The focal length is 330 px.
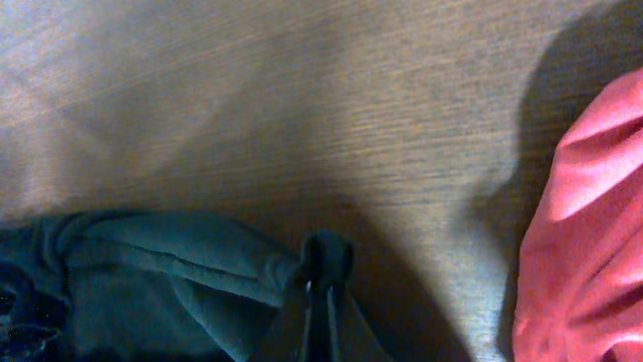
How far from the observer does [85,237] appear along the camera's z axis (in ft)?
0.860

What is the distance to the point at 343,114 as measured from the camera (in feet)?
0.573

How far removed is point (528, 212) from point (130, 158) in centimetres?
26.3

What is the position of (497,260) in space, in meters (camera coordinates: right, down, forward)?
(0.088, 0.040, 0.158)

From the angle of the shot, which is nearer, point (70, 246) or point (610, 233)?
point (610, 233)

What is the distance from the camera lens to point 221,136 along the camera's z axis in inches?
8.25

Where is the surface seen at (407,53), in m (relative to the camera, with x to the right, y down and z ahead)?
(0.043, -0.061, 0.156)

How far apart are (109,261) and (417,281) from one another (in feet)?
0.786

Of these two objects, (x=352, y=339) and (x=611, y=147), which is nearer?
(x=352, y=339)

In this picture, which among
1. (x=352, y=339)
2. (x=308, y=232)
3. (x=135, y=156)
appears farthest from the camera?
(x=135, y=156)

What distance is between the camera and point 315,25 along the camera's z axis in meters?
0.171

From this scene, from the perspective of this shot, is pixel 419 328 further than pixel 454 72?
Yes

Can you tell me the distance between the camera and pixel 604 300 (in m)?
0.109

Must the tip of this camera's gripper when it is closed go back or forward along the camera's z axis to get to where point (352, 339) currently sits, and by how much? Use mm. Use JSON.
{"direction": "back", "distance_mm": 34}

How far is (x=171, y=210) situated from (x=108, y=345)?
156 millimetres

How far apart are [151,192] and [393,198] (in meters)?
0.182

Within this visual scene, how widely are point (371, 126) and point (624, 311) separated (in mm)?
120

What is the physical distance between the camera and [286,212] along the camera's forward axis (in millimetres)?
201

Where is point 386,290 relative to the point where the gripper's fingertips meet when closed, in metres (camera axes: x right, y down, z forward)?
(0.039, 0.028, 0.090)

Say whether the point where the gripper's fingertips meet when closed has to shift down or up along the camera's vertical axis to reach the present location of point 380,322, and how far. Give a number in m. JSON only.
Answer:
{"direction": "down", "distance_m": 0.049}

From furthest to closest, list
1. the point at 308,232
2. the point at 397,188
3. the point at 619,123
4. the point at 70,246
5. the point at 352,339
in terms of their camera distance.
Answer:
the point at 70,246, the point at 308,232, the point at 397,188, the point at 619,123, the point at 352,339

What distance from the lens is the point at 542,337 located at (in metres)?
0.141

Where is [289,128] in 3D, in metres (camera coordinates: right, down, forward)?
(-0.017, -0.030, 0.189)

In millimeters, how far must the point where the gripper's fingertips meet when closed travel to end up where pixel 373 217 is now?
91

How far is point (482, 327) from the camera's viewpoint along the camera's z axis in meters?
0.168

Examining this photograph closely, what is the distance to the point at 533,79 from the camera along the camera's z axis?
13.8cm

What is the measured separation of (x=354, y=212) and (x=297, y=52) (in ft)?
0.306
